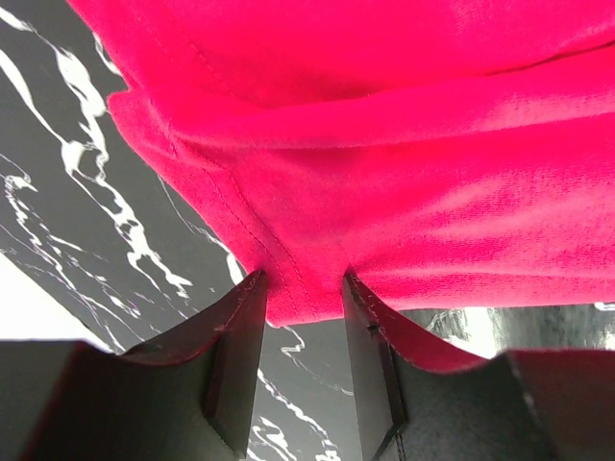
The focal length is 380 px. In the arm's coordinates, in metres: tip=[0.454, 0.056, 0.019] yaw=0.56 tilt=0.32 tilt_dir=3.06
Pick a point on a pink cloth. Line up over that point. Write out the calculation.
Pink cloth: at (421, 144)
Where the gripper would land: (304, 282)
Gap right in the picture ≈ 0.033 m
Gap up in the picture ≈ 0.063 m
Picture right, in the arm's axes = (cos(yaw), sin(yaw)) = (cos(0.56), sin(0.56)) = (0.847, 0.531)
Picture up, in the arm's axes = (-sin(yaw), cos(yaw)) = (-0.531, 0.847)
Move = gap right · picture right + gap up · picture up = 0.033 · (0.847, 0.531) + 0.063 · (-0.531, 0.847) = (-0.006, 0.071) m
New position = tip + move = (0.454, 0.056) + (-0.006, 0.071) = (0.448, 0.127) m
Length of the move = √((-0.006)² + 0.071²) = 0.071 m
Already lined up (within 0.02 m)? 0.071 ≥ 0.02, so no
